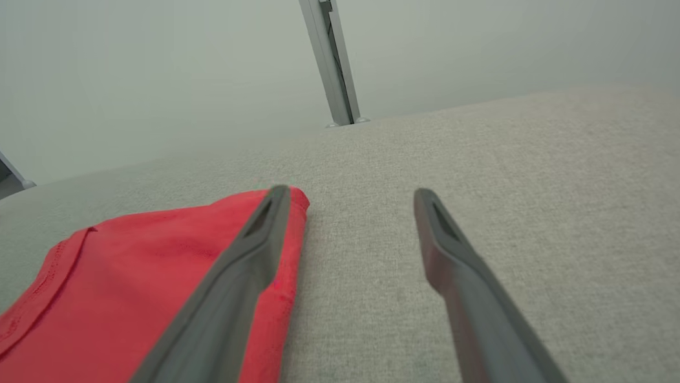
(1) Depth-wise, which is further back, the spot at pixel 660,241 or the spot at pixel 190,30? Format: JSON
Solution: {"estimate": "spot at pixel 190,30"}
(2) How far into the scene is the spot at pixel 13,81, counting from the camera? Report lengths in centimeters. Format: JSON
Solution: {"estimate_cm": 74.6}
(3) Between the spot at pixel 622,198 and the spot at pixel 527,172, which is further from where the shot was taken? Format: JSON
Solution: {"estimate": "spot at pixel 527,172"}
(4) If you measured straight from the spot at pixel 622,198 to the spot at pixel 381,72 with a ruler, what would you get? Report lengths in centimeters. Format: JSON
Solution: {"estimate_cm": 51.2}
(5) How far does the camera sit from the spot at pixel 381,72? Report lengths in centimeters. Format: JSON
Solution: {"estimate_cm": 63.5}
